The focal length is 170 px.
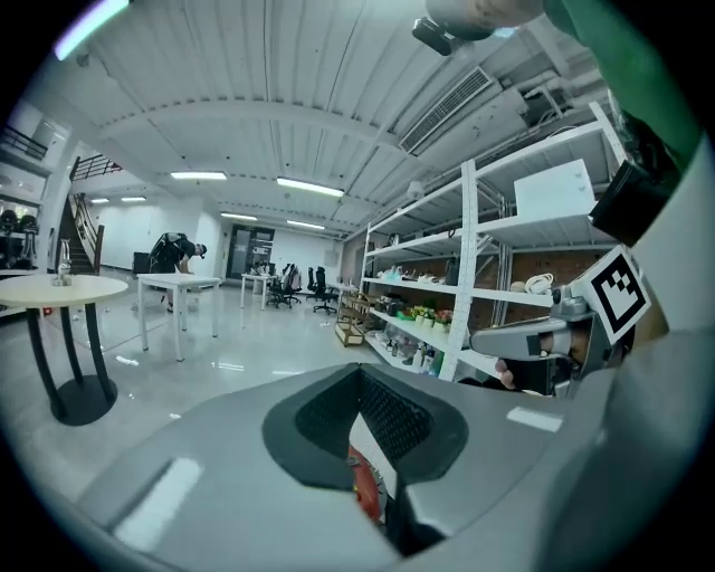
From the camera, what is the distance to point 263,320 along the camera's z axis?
9.407 ft

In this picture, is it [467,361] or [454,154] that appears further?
[454,154]

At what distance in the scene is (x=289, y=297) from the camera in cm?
489.0

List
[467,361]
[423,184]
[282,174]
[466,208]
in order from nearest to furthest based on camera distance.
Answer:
[467,361] < [466,208] < [423,184] < [282,174]

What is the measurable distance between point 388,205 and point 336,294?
9.034 ft

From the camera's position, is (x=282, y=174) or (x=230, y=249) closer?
(x=282, y=174)

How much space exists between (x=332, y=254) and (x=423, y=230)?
3.823 meters

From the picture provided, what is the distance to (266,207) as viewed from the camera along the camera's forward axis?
15.163 ft

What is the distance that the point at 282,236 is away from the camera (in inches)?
205.02

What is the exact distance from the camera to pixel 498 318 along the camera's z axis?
3.838 feet

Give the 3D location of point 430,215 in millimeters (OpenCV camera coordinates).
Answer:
(890, -800, 1818)

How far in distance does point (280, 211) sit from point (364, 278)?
3.976 meters

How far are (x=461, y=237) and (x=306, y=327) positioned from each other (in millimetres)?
2702

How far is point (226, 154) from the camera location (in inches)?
82.38

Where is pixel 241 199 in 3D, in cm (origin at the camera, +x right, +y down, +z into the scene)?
(-328.3, -240.3, 402.7)

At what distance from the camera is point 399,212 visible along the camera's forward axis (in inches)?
76.45

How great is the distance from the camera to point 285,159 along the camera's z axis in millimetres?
2418
